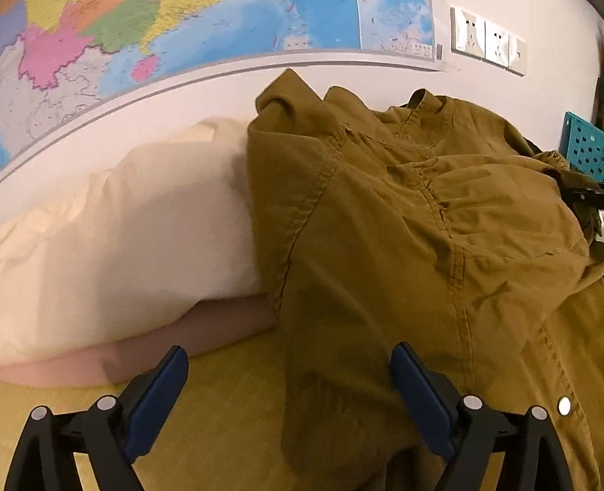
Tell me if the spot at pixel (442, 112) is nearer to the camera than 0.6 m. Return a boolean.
true
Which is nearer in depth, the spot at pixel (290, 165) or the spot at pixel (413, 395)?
the spot at pixel (413, 395)
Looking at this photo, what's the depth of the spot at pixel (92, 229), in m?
approximately 0.165 m
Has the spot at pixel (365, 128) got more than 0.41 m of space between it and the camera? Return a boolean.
false
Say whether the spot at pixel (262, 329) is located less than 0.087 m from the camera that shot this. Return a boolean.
false
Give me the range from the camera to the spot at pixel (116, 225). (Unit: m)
approximately 0.165 m
